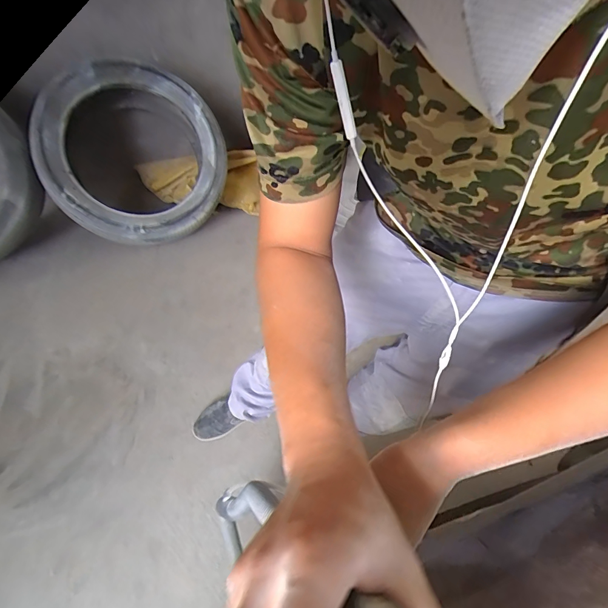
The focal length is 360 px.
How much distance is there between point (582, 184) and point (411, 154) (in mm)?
116

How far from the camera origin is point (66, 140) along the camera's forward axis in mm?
1367

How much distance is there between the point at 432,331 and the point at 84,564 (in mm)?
965

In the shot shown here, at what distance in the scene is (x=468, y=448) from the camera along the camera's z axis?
0.886 ft

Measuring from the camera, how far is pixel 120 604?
80.2cm

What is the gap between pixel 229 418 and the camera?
104.8 centimetres

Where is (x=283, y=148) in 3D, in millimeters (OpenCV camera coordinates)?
(-18, -131, 303)

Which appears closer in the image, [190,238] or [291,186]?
[291,186]

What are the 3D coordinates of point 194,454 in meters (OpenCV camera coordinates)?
(-0.313, 0.429, 1.032)

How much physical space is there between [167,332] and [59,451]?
465 mm

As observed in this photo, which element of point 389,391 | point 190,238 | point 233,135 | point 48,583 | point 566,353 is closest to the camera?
point 566,353

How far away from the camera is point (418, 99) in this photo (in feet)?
0.775

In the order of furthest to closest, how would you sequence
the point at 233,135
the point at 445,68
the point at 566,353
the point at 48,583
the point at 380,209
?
the point at 233,135, the point at 48,583, the point at 380,209, the point at 566,353, the point at 445,68

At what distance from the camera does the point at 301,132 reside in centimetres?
29.5

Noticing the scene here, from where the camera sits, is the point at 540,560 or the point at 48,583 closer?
the point at 540,560

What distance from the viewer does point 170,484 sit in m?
0.977

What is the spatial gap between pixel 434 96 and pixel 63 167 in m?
1.477

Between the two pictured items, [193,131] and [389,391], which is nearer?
[389,391]

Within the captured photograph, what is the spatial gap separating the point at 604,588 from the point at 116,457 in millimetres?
1069

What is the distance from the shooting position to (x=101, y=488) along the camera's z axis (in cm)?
94.8

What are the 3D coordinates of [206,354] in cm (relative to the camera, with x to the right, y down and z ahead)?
(-33.8, 17.5, 124.6)

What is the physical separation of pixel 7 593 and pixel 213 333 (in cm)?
80.5

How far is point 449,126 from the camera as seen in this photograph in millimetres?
237
